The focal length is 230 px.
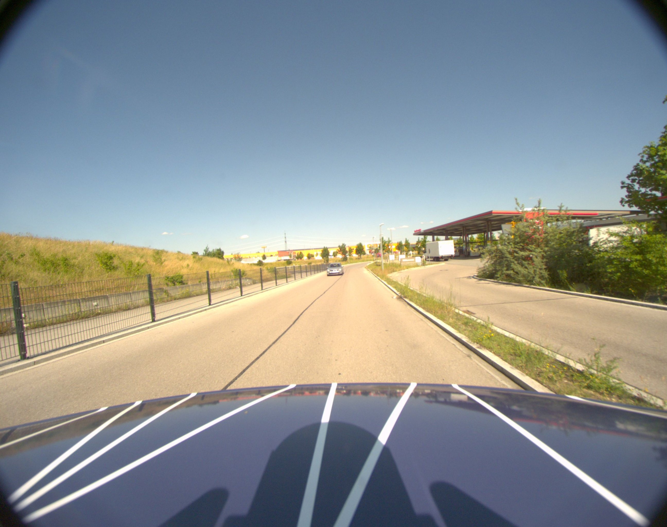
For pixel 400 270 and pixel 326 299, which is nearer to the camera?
pixel 326 299

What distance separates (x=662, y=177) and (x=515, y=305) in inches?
178

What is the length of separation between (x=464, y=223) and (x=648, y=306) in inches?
1535

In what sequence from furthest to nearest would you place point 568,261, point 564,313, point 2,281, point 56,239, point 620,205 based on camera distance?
1. point 56,239
2. point 2,281
3. point 568,261
4. point 620,205
5. point 564,313

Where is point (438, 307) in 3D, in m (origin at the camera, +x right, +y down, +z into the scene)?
(2.96, 1.17, 6.71)

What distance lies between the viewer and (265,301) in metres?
10.9

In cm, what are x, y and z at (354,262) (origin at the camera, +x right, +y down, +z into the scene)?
(550, -91, 6380)

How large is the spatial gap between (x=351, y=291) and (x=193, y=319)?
7682 mm

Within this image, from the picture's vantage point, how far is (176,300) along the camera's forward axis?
13.2 meters

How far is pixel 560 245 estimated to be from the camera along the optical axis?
383 inches

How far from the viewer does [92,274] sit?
49.2ft

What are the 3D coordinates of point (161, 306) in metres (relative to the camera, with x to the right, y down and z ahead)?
(-8.71, 2.02, 11.75)

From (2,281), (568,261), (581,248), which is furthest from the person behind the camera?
(2,281)

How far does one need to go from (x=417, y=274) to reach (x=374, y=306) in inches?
517

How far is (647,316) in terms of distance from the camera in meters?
5.13

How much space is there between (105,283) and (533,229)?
2339 centimetres

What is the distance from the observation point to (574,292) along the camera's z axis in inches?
295

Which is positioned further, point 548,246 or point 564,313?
point 548,246

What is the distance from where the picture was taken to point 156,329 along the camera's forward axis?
6365mm

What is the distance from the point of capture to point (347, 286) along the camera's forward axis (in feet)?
50.7

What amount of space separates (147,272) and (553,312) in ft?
80.0

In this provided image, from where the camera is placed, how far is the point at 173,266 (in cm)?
2086

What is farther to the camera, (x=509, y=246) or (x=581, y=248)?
(x=509, y=246)
